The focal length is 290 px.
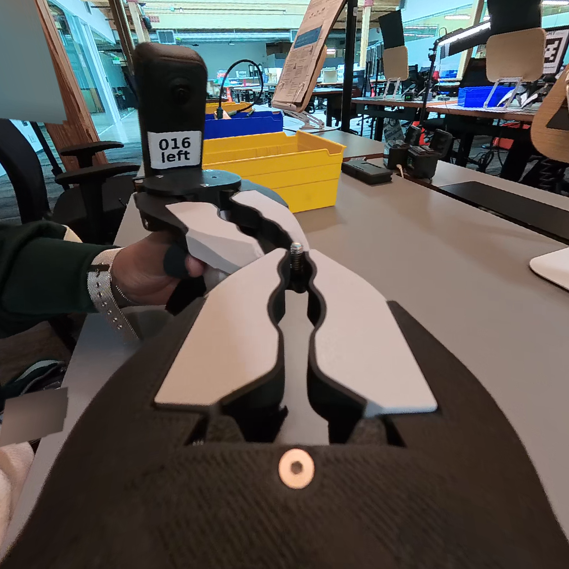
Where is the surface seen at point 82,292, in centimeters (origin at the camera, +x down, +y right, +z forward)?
(0.6, -17.4, 26.2)

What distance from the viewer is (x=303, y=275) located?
13.1 centimetres

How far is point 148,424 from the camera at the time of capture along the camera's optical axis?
0.209 ft

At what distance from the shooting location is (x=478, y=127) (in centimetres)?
170.6

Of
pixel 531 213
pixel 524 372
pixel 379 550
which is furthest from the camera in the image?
pixel 531 213

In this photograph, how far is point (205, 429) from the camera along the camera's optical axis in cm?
6.4

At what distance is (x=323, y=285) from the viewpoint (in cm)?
10.4

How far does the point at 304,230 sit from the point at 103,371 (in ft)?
1.01

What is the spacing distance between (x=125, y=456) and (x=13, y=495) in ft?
0.94

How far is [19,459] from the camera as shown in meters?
0.26

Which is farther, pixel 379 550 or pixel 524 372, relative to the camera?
pixel 524 372

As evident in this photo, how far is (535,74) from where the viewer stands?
1371 mm

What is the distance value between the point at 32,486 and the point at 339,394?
223 mm

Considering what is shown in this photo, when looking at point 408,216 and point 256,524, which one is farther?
point 408,216

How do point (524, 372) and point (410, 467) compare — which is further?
point (524, 372)

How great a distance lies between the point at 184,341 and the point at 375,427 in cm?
5.3

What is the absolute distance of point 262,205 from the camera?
0.645ft

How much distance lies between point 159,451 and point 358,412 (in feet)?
0.14

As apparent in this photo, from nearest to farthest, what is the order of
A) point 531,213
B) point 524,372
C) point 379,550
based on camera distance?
point 379,550 → point 524,372 → point 531,213

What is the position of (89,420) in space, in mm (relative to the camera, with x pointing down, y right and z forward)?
(28, -41, 65)

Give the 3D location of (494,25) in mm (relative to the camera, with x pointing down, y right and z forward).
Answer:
(-1411, 1140, 1432)

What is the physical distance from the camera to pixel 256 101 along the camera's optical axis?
14.194 feet

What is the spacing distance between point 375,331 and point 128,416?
0.212ft
